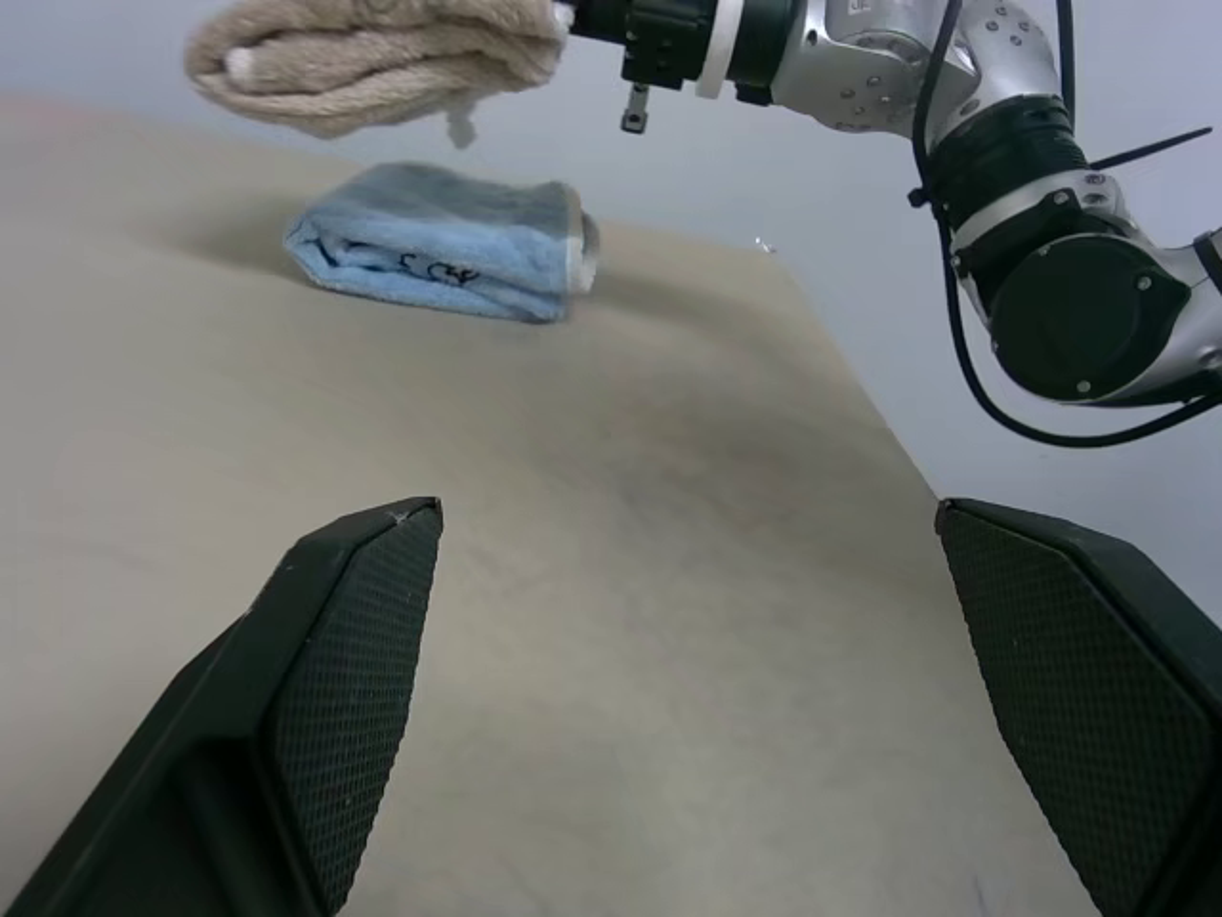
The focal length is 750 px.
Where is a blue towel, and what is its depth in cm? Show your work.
Position in the image: (442, 239)
Opposite edges: (297, 220), (596, 259)
Apparent span = sqrt((596 - 297)^2 + (259 - 220)^2) = 302 px
Physical span: about 16.4 cm
Depth = focal length * physical span / apparent span = 750 * 16.4 / 302 = 40.7 cm
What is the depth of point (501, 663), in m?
0.198
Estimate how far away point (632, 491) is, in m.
0.290
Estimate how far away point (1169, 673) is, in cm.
6.1
